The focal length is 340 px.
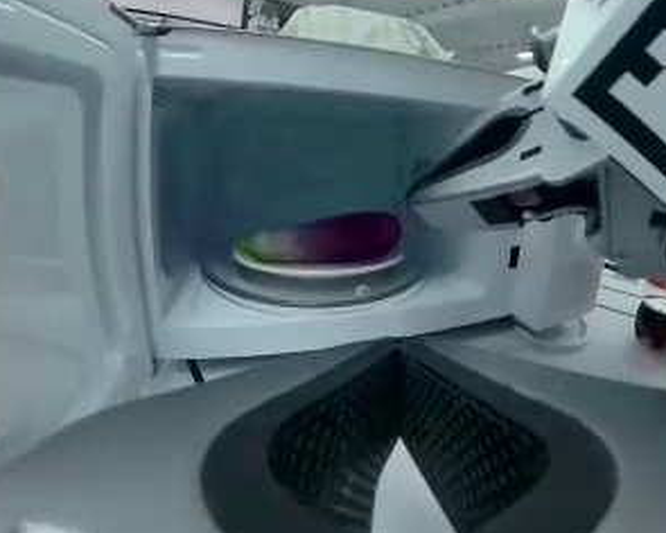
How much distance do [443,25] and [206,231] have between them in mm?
4450

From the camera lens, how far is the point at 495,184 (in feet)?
0.46

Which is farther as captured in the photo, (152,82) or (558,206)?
(152,82)

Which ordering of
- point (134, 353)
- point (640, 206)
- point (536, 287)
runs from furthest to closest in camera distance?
1. point (536, 287)
2. point (134, 353)
3. point (640, 206)

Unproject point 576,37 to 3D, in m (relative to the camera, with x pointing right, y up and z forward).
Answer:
(0.076, 0.070, 0.073)

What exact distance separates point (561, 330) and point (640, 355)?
84mm

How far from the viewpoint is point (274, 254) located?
341 mm

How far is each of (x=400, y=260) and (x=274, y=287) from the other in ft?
0.45

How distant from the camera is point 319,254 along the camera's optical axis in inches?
13.48

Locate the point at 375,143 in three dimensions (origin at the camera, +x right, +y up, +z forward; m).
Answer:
(0.057, 0.171, 0.451)

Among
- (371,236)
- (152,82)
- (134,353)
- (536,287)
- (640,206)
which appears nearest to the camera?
(640,206)

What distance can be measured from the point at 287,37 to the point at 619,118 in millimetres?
203

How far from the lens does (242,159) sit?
44.0 centimetres

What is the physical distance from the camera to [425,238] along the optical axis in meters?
0.40

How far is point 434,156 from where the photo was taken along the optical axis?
0.37 meters

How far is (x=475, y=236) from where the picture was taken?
12.25 inches

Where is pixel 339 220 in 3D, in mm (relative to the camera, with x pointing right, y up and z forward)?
(6, 47, 354)

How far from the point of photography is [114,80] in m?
0.16

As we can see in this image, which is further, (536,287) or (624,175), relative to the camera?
(536,287)

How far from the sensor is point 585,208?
12.9 cm

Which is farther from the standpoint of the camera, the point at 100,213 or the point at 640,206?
the point at 100,213

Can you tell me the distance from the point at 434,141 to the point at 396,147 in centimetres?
9.6

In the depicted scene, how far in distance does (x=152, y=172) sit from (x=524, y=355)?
0.34 metres
